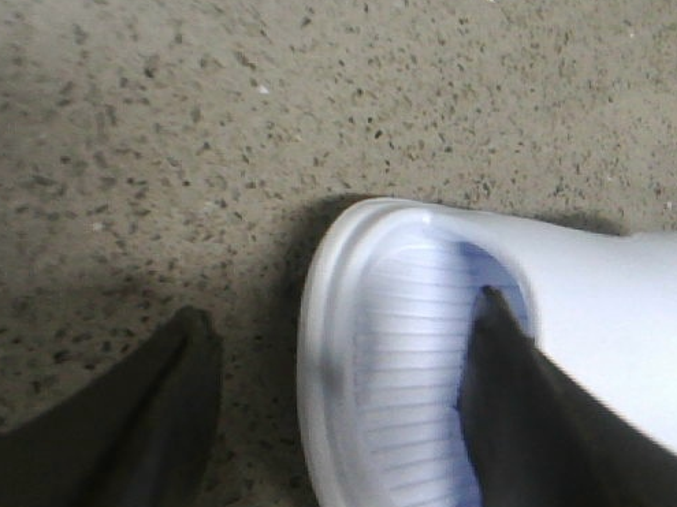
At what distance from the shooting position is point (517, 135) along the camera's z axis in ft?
0.702

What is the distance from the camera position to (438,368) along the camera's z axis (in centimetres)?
16.1

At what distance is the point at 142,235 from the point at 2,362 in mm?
36

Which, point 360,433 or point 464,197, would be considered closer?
point 360,433

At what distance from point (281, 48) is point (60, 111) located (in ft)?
0.187

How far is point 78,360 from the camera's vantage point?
0.451 feet

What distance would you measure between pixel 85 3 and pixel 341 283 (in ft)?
0.270

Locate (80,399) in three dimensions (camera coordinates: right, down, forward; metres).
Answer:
(-0.032, 0.018, 0.085)

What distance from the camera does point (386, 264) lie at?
0.155 metres

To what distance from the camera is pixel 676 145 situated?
0.263 metres

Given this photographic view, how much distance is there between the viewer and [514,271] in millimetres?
152

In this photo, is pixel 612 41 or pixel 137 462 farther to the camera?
pixel 612 41

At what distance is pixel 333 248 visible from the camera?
147 millimetres

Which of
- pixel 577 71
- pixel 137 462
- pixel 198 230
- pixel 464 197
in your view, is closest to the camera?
pixel 137 462

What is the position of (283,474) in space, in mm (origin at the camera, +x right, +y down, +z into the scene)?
(-12, 51, 158)

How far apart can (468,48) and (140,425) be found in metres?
0.163

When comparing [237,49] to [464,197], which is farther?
[464,197]

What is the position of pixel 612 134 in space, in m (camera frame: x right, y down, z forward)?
(0.100, -0.043, 0.241)

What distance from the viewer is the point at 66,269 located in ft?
0.452

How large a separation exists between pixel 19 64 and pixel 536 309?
121 millimetres

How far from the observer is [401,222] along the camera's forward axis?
153 millimetres

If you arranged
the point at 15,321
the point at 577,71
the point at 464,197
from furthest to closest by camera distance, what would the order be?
the point at 577,71 → the point at 464,197 → the point at 15,321

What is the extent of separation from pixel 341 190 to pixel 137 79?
0.057 m
